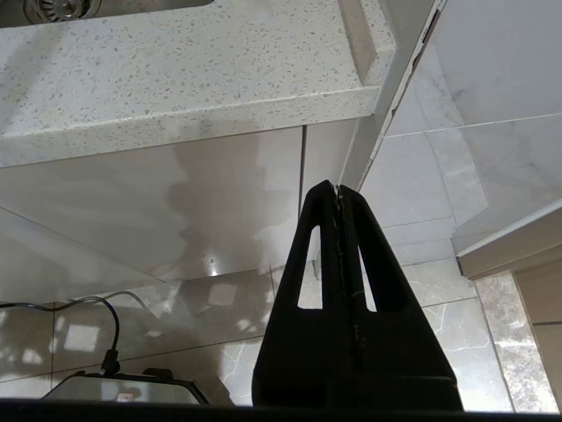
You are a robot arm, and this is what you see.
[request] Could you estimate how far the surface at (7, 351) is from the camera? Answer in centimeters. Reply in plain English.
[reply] Roughly 108.5 centimeters from the viewpoint.
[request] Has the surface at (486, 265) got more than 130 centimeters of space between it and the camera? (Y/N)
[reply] N
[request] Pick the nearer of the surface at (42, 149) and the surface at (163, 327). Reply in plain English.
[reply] I'd say the surface at (42, 149).
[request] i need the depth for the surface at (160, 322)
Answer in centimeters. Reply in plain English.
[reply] 109.5 centimeters or so.
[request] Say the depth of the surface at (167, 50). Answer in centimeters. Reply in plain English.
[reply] Estimated at 30.0 centimeters.
